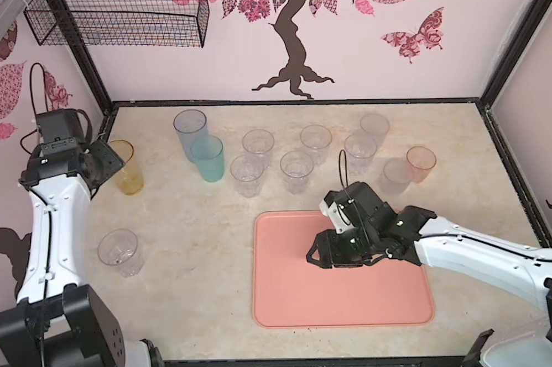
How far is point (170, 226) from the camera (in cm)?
97.4
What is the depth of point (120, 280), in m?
0.892
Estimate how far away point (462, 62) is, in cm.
121.0
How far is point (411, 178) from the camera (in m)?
0.990
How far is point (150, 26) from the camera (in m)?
0.854
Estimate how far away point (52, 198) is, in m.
0.511
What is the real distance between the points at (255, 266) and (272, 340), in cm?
15.5
